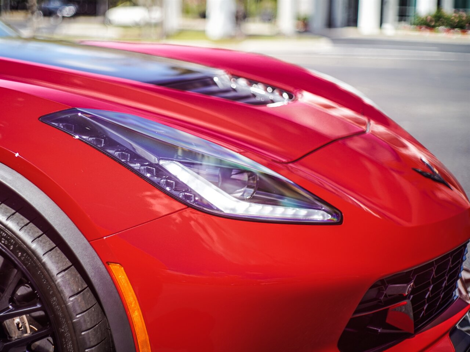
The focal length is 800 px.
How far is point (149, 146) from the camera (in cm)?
175.3
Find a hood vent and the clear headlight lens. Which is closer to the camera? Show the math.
Hood vent: pixel (232, 89), depth ~ 221.1 cm
Clear headlight lens: pixel (195, 169), depth ~ 174.2 cm
Depths: 174.2 < 221.1
Closer to the camera: clear headlight lens
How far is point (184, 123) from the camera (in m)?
1.816
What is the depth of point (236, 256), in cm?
165.9
